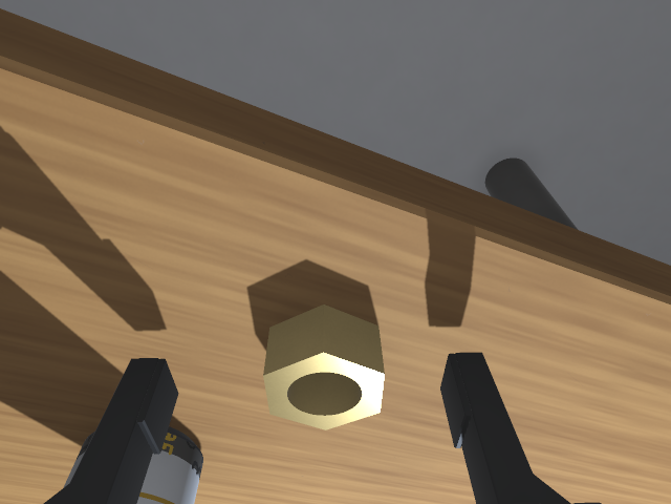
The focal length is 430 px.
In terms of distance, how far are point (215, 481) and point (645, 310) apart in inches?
8.32

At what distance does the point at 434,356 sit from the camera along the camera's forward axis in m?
0.17

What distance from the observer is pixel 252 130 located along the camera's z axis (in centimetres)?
12.0

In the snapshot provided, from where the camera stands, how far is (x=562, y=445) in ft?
0.69

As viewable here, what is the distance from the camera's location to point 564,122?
0.82 metres

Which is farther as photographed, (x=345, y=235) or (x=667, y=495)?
(x=667, y=495)

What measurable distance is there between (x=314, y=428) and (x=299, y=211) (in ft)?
0.38

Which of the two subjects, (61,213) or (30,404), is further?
(30,404)

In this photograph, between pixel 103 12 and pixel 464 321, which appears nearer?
pixel 464 321

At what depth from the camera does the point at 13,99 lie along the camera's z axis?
0.10 m

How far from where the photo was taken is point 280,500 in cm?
24.2

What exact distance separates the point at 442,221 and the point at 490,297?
3.7 centimetres

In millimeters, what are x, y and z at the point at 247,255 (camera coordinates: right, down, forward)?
(-27, 1, 133)

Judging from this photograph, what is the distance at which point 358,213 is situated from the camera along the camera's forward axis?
12.4 centimetres

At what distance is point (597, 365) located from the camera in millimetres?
170

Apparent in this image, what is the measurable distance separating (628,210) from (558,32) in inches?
17.44

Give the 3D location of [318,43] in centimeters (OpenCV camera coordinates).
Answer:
(-2.9, -34.7, 72.5)
